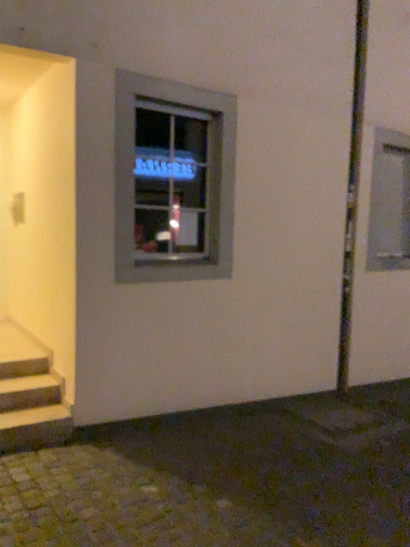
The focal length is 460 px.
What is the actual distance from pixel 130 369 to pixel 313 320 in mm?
2002

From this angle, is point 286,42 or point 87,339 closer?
point 87,339

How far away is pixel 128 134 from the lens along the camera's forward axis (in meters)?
3.35

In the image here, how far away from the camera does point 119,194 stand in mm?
3357

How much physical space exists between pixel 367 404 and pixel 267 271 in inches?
74.1

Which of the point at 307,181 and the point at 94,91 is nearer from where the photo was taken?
the point at 94,91

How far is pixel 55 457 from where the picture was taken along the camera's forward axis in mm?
2961

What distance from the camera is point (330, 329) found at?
15.6 ft

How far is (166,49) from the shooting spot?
3.47 metres

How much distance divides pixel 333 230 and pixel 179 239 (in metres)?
1.73

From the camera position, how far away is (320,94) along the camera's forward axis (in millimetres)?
4406

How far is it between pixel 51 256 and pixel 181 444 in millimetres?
1820

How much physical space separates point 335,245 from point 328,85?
1.56 meters

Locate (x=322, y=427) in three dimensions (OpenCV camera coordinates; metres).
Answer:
(1.03, 1.39, 4.00)

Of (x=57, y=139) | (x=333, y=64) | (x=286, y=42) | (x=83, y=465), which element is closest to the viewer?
(x=83, y=465)

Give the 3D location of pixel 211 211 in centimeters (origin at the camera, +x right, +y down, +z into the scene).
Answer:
(6, -48, 395)

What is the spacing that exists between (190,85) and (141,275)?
5.05 feet

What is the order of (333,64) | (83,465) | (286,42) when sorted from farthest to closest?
(333,64)
(286,42)
(83,465)

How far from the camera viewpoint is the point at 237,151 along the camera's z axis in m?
3.93

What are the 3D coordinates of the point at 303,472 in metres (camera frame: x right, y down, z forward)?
(0.66, 1.37, 3.09)

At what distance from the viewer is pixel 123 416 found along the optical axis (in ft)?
11.7

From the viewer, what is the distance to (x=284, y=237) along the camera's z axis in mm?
4297

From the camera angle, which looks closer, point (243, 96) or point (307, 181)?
point (243, 96)
